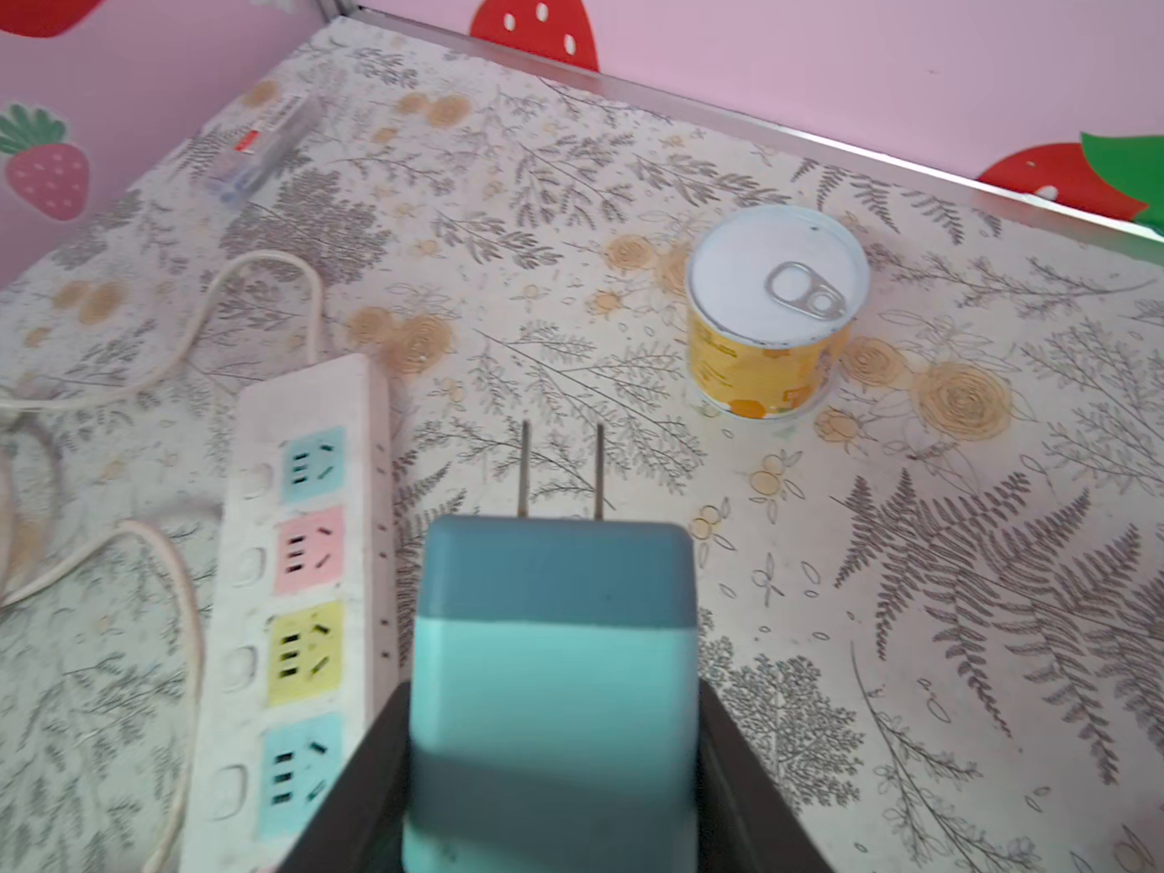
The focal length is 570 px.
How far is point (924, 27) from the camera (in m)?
0.308
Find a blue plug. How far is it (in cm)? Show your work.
Location: (551, 661)
Edges: (409, 712), (697, 714)
Span in the image = sqrt((697 - 409)**2 + (714 - 712)**2) = 288 px
Real span ~ 3.9 cm
Distance = focal length * real span / span in the image = 570 * 3.9 / 288 = 7.7 cm
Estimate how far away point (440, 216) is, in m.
0.405
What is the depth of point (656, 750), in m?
0.075
